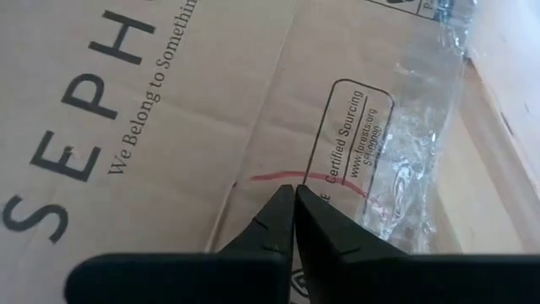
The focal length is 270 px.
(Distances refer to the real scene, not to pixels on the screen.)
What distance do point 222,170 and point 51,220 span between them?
6.4 centimetres

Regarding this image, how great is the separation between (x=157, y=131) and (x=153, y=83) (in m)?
0.02

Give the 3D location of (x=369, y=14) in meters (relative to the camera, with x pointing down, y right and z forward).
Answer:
(-0.065, 0.048, 0.131)

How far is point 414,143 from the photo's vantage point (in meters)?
0.12

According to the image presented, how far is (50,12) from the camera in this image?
120 millimetres

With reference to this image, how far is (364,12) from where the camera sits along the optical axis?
13.3 centimetres

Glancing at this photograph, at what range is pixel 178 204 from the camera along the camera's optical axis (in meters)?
0.10

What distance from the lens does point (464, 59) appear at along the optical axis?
12.9 centimetres

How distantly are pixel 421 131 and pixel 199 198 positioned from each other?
0.10m

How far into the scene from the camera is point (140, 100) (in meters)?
0.11

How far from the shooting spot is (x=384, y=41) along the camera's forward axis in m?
0.12

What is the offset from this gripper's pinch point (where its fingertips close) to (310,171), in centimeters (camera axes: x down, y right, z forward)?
(-1.0, 0.6, 0.2)

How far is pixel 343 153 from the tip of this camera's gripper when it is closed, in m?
0.03

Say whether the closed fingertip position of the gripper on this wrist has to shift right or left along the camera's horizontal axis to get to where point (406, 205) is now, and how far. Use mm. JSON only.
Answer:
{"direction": "right", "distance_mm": 45}

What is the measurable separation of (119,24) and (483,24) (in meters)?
0.17

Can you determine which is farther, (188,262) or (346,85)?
(346,85)

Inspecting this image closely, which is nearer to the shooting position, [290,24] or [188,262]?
[188,262]

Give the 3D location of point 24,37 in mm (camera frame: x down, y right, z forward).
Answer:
(-48, -103, 115)

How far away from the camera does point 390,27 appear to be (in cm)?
12.7

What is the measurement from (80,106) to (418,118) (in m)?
0.14

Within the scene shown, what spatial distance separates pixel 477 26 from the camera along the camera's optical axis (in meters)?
0.13

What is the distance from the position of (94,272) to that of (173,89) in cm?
9.1

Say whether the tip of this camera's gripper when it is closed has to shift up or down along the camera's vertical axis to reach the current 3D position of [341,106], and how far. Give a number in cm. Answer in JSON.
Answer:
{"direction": "up", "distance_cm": 3.7}

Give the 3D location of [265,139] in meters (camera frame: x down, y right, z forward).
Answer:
(-0.005, -0.002, 0.112)

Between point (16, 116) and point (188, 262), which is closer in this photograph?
point (188, 262)
